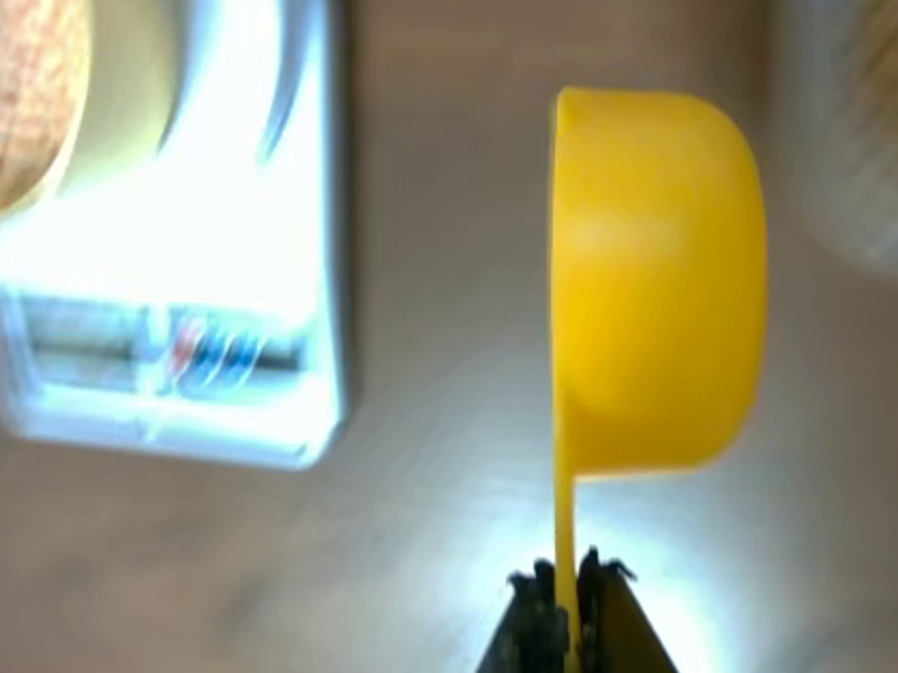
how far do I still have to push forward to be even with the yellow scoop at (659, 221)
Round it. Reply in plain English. The yellow scoop at (659, 221): 2 centimeters.
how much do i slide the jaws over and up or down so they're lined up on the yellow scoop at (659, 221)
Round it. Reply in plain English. Move 1 centimeter right and 5 centimeters up.
